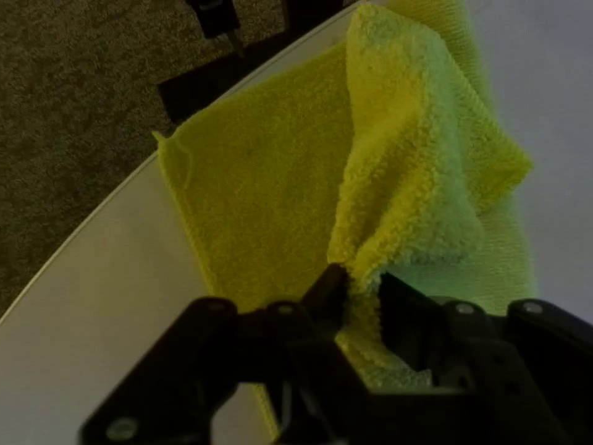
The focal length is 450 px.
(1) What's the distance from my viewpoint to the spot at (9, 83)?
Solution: Around 101.0 cm.
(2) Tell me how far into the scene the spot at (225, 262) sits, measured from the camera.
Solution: Around 22.7 cm.
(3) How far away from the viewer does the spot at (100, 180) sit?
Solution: Around 102.7 cm.
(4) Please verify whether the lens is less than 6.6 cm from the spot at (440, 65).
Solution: No.
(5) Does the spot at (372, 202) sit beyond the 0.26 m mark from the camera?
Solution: No.
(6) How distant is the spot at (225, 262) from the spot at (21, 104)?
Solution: Around 103.3 cm.
